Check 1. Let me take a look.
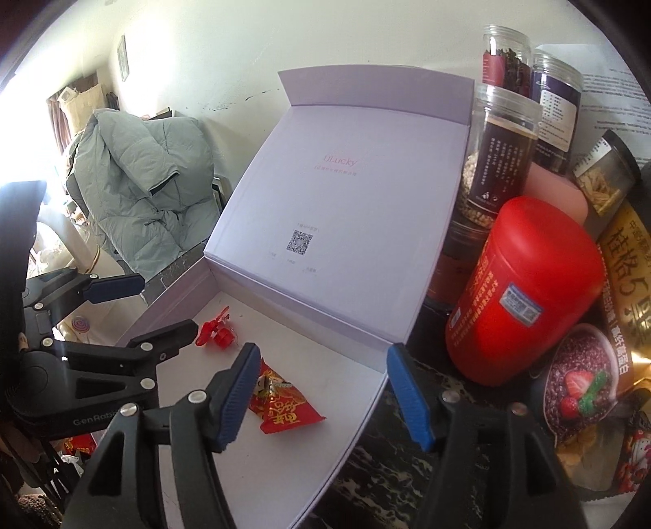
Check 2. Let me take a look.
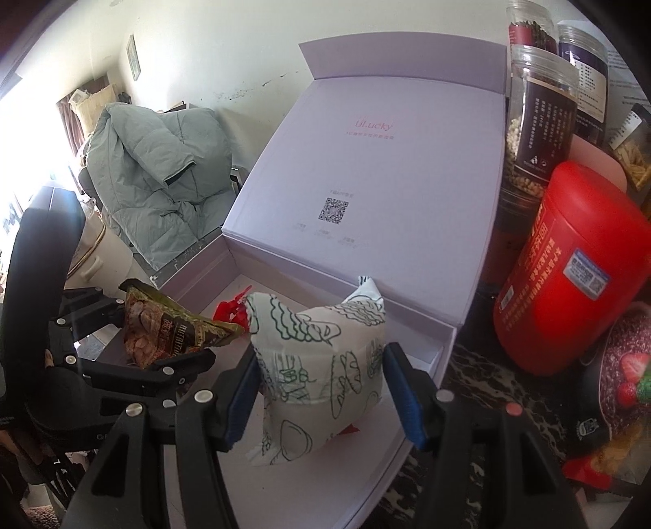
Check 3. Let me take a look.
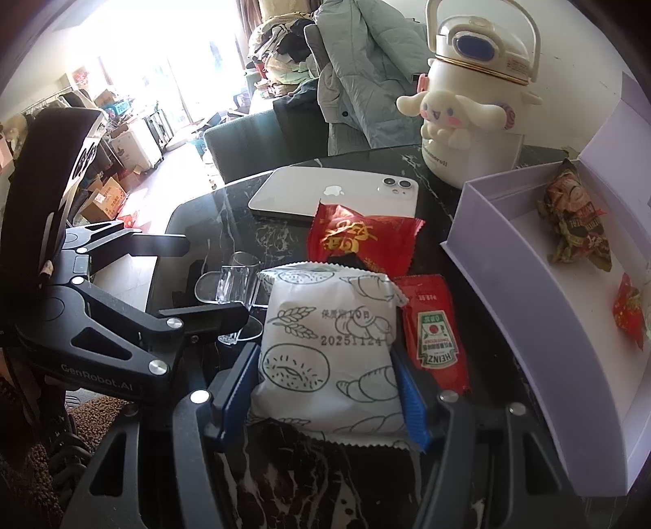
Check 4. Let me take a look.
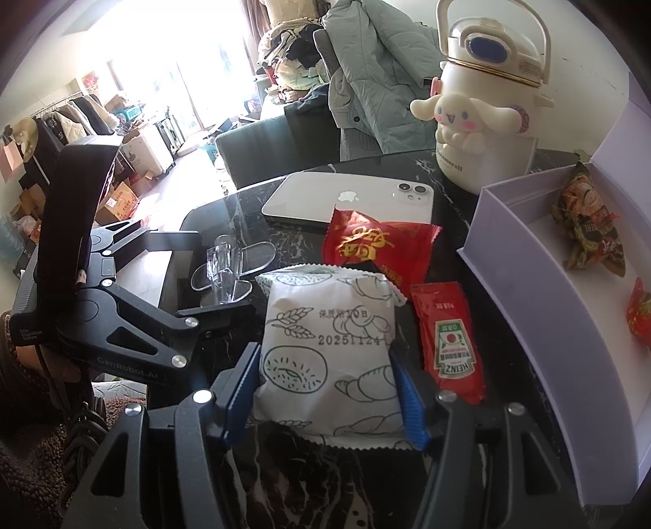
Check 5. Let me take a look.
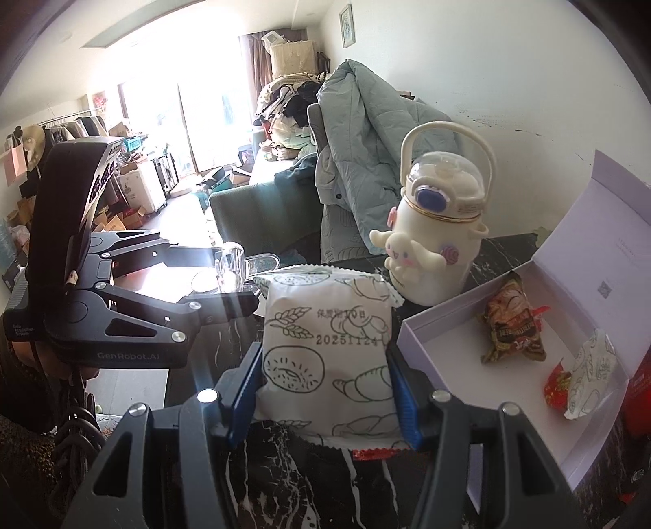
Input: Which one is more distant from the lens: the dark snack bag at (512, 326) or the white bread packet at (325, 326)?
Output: the dark snack bag
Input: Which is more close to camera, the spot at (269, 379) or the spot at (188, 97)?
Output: the spot at (269, 379)
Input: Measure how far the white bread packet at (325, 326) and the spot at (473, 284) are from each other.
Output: 11.4 in
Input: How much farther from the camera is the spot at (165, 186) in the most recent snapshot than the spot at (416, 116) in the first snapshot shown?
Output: 100.2 in
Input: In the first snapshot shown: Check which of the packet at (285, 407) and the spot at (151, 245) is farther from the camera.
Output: the spot at (151, 245)
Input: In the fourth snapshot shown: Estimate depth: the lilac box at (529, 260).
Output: 3.8 in
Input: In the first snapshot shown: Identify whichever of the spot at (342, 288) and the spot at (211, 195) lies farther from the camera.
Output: the spot at (211, 195)
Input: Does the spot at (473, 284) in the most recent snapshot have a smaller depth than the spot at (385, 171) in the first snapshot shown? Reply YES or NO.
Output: NO
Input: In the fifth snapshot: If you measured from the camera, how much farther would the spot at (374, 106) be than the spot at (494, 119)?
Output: 5.8 in
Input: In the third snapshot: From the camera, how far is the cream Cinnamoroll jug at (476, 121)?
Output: 4.7 in
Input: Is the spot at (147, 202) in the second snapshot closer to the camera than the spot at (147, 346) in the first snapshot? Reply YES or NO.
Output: NO
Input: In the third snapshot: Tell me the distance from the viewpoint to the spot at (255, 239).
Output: 7.9 in
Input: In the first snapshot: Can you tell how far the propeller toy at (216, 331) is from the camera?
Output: 9.2 in
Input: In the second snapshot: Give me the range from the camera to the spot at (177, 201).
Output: 26.2 in
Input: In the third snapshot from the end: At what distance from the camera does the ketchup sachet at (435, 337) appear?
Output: 5.1 in
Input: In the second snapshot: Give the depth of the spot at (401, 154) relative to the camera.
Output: 6.7 in
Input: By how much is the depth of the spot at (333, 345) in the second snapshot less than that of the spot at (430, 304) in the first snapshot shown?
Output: 6.8 in
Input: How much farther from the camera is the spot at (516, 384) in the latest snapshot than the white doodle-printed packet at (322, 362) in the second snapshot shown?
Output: 4.0 in
